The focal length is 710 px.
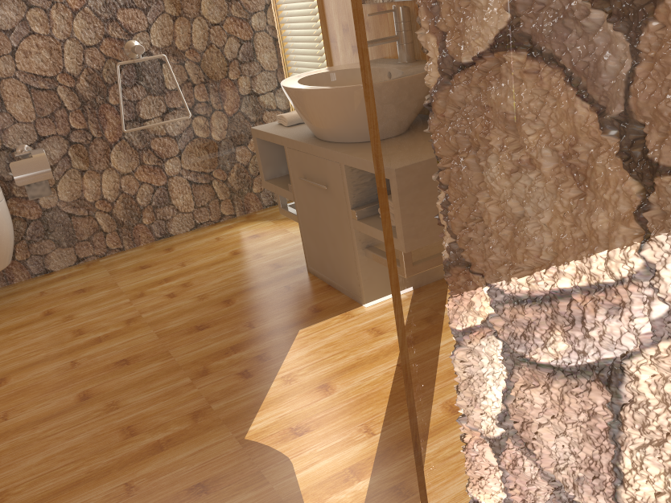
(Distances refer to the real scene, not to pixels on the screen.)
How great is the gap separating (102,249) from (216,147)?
2.48 ft

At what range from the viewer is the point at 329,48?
327cm

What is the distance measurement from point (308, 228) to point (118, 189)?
117 centimetres

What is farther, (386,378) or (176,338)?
(176,338)

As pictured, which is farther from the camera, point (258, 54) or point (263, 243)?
point (258, 54)

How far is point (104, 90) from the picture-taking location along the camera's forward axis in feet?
11.0

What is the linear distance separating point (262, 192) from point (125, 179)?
2.34ft

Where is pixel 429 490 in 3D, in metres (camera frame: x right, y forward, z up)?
(0.10, 0.71, -0.24)

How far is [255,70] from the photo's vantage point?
366 centimetres

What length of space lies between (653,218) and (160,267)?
3078mm

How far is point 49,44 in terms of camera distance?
319 cm

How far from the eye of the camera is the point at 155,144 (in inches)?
138

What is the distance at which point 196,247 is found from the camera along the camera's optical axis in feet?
11.4

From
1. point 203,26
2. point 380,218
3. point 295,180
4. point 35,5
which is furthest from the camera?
point 203,26

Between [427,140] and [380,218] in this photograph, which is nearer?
[427,140]

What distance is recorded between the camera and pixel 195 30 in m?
3.47

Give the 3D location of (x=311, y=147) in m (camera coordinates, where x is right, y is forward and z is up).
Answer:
(-0.08, 2.55, 0.37)

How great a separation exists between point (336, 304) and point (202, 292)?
2.07 feet

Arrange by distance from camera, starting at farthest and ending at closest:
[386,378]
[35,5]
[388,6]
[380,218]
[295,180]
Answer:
[35,5], [295,180], [380,218], [386,378], [388,6]

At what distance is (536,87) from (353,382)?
1.76 metres

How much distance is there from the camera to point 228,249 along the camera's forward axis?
133 inches

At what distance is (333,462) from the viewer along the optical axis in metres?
1.77

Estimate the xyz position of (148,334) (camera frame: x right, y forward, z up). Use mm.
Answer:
(-686, 2639, -306)
